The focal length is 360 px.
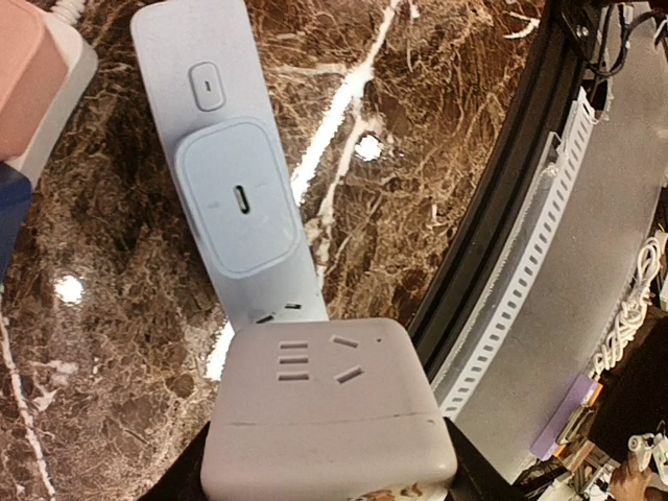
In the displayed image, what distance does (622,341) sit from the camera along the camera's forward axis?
17.84 inches

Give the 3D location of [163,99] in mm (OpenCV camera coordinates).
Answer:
(-58, -54, 111)

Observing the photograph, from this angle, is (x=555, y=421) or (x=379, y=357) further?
(x=555, y=421)

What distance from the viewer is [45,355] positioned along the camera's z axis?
0.453 ft

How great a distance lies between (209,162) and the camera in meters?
0.086

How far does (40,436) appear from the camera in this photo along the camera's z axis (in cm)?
14.5

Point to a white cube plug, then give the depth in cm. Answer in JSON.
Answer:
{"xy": [329, 412], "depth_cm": 7.3}

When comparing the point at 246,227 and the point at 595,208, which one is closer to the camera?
the point at 246,227

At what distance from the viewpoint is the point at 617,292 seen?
44.0 centimetres

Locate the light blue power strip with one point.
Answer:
(224, 115)

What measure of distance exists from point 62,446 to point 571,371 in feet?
1.970

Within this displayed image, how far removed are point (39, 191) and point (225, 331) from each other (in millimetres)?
116

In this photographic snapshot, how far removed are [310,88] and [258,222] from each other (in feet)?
0.314

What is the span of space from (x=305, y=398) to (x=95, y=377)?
0.466 feet

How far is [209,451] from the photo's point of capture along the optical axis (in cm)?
6.4

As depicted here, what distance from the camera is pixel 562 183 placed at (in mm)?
271

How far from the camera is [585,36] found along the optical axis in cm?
22.6

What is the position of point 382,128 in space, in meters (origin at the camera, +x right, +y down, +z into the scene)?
(0.031, -0.066, 0.183)

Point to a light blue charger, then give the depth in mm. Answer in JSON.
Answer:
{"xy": [238, 197], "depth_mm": 93}

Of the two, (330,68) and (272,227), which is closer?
(272,227)
